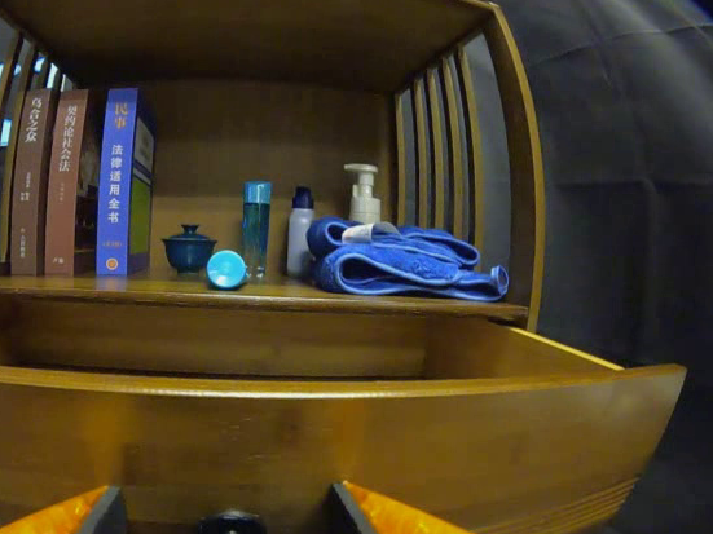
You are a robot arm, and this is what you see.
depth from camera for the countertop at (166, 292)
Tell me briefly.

Its depth is about 27.3 cm.

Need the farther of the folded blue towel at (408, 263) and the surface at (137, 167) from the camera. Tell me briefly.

The surface at (137, 167) is the more distant one.

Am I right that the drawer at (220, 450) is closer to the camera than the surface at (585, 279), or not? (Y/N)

Y

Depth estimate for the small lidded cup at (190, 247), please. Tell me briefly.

Estimated at 49.1 cm.

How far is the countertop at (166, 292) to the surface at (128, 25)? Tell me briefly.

Estimated: 41.4 cm.

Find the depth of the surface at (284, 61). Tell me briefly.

About 56.0 cm from the camera.

